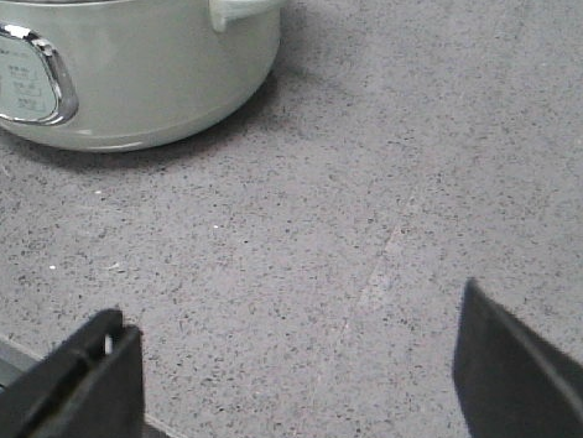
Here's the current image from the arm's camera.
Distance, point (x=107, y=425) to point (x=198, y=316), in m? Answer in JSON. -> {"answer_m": 0.262}
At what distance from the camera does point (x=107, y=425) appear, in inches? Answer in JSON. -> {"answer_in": 3.9}
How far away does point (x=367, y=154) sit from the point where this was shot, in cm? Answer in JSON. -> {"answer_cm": 44.6}
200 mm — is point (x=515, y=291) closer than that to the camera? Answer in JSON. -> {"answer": false}
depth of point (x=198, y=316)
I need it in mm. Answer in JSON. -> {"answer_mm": 359}
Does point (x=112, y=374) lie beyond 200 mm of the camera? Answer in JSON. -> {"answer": false}
